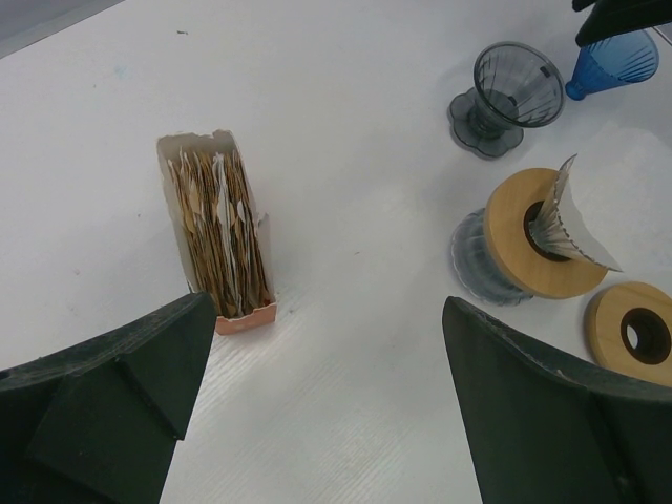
Estimate how far from the lens pixel (75, 371) is. Use mm. Reply in plain English.
Estimated at 77 mm.
Estimate how far from the lens pixel (530, 51) is. Use mm. Reply in plain English.
Estimated at 443 mm.
Estimate how far from the lens pixel (509, 100) is. Use mm. Reply in plain English.
Estimated at 471 mm.
